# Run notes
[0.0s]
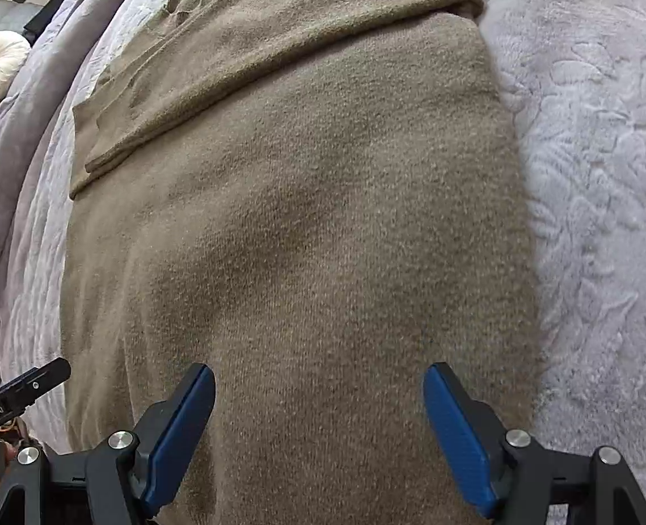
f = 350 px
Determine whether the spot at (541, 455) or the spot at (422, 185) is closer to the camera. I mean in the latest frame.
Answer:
the spot at (541, 455)
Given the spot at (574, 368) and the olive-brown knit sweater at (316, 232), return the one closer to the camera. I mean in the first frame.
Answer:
the spot at (574, 368)
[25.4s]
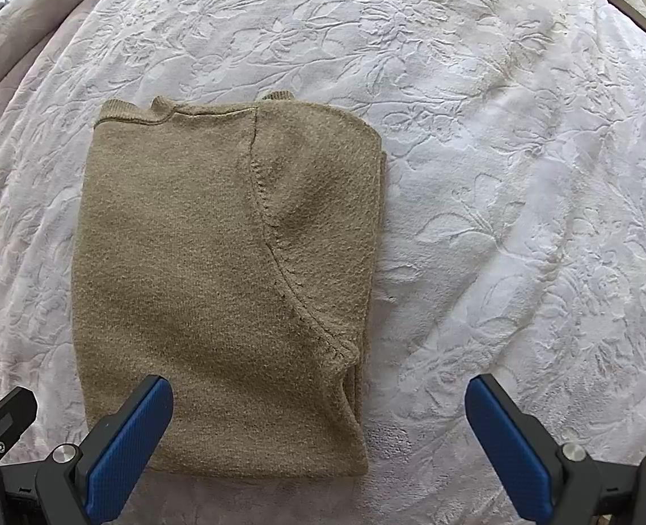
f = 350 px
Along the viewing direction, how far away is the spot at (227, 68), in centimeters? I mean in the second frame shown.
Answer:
around 30.5 centimeters
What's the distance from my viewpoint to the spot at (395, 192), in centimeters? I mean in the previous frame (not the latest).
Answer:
around 14.2 centimeters
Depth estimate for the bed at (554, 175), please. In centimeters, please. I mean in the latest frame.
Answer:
around 27.2 centimeters
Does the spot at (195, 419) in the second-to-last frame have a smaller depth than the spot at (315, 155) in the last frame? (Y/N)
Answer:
Y
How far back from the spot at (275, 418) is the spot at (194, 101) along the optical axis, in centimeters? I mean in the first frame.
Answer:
around 6.8 centimeters
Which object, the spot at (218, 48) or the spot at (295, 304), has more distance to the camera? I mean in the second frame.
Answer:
the spot at (218, 48)
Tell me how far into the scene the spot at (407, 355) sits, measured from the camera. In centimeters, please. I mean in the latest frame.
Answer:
around 23.9 centimeters
